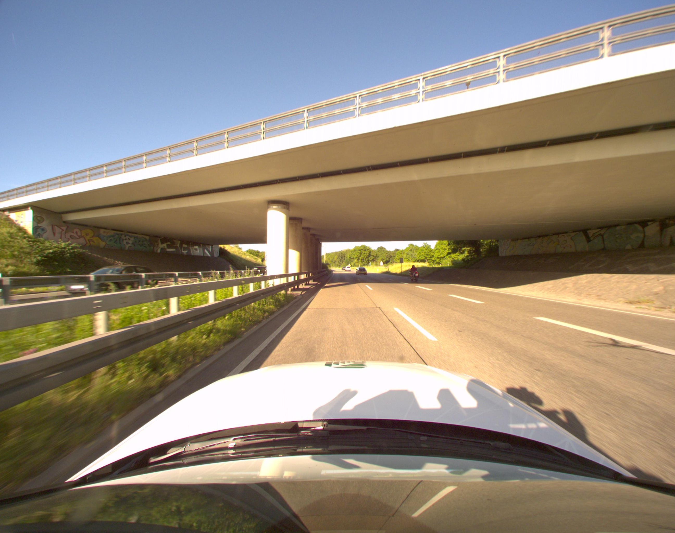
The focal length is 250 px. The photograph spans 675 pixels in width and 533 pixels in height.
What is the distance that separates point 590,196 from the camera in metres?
12.6

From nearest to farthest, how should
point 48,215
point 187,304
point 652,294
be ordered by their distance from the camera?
point 187,304 → point 652,294 → point 48,215

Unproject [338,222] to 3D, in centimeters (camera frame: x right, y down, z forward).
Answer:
(-31, -363, 2181)

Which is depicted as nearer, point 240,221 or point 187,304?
point 187,304

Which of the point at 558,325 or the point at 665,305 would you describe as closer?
the point at 558,325

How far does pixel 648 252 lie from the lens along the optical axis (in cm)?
1636

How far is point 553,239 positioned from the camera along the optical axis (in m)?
25.5

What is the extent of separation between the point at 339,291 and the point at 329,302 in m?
5.06

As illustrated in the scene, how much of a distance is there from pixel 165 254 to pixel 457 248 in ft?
149

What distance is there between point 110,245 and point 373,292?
108 ft

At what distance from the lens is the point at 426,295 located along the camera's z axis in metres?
13.3

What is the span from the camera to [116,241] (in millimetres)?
30768

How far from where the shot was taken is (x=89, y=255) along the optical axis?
25511 mm

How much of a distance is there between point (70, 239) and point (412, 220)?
110 ft

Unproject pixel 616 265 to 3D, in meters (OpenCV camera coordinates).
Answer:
(18.56, 0.03, 17.11)

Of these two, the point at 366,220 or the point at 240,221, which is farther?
the point at 240,221

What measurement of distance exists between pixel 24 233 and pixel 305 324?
32.0 meters

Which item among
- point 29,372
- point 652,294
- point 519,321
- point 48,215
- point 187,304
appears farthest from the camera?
point 48,215

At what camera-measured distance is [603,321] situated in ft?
21.4

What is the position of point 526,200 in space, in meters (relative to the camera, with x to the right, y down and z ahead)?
(9.86, -3.43, 13.49)

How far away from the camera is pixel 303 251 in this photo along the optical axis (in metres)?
25.3

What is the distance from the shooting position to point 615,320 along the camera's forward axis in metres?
6.58

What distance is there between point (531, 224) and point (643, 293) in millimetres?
11079
